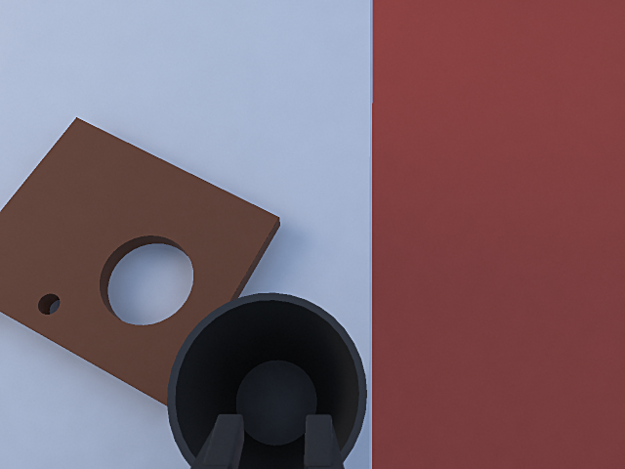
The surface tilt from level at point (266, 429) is 0°.
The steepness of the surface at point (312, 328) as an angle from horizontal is 84°.
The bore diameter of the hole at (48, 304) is 1.2 cm.
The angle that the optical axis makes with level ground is 69°.
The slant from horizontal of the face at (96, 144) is 0°.
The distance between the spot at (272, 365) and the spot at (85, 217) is 14.7 cm.
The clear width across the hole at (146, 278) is 5.5 cm.
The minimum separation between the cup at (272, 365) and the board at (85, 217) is 2.3 cm.
